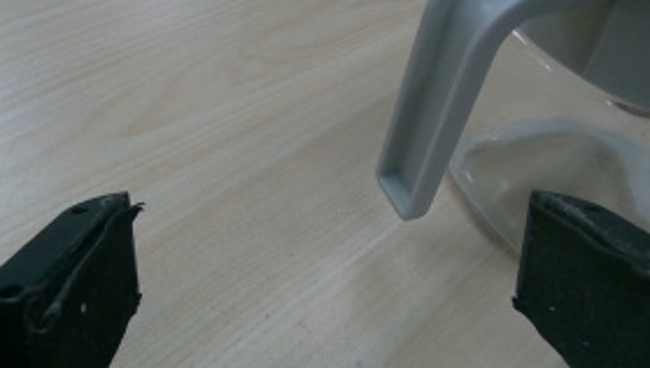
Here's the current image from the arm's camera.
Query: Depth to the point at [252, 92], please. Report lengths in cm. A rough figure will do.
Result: Somewhere near 22 cm.
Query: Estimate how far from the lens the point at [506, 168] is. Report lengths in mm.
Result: Around 200 mm.
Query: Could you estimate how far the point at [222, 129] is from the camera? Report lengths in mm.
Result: Somewhere near 203 mm.
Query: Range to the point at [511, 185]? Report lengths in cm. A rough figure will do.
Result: 19 cm, roughly.
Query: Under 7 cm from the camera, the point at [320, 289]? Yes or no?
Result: no
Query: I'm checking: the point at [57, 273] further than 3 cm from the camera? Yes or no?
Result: yes
